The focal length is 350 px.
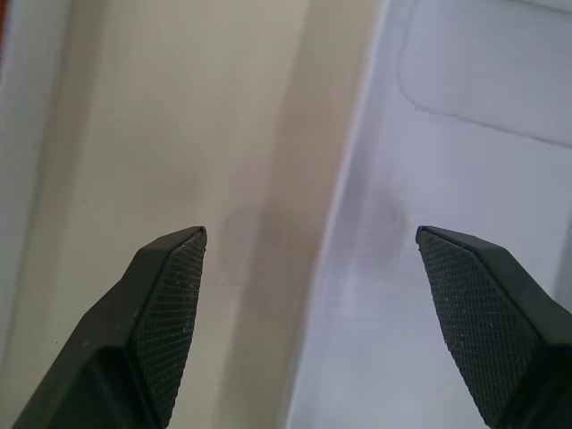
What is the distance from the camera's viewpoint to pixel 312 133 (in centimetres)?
12.0

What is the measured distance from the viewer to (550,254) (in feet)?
0.41

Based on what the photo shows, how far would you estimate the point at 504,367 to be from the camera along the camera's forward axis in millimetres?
64

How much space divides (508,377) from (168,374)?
0.06 meters

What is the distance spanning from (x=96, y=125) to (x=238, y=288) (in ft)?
0.23

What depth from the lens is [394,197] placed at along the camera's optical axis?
0.393 ft

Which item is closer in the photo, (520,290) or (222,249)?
(520,290)

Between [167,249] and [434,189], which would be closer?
[167,249]

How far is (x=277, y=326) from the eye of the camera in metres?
0.12

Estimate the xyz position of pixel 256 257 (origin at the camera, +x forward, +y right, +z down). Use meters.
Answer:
(0.121, -0.009, 0.015)

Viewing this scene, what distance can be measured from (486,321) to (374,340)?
56mm

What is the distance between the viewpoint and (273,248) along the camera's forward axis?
121 millimetres

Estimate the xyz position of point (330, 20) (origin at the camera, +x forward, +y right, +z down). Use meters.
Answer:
(0.120, 0.016, -0.066)

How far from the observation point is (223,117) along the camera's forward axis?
0.12 metres

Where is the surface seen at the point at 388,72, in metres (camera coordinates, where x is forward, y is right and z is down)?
(0.120, 0.036, -0.048)

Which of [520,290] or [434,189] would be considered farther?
[434,189]

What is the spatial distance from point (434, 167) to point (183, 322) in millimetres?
94

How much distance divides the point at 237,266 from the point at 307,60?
74 millimetres

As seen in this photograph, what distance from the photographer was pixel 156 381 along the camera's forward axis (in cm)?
6.3

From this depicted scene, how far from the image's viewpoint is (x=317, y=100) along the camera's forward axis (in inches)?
4.72
